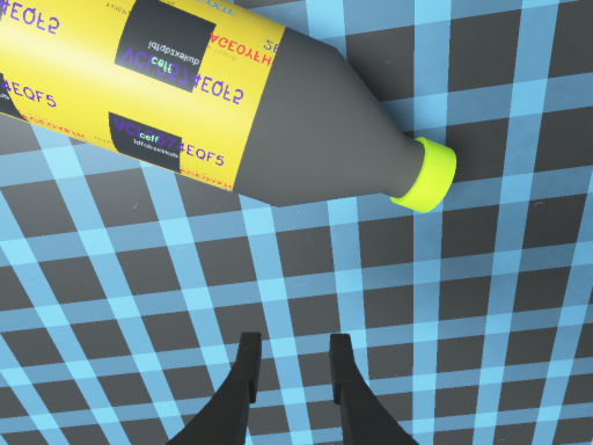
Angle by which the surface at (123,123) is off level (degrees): 24
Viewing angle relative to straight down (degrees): 25
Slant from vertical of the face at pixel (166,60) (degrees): 72
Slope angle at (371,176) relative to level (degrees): 29
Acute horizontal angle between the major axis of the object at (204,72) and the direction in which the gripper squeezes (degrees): 20
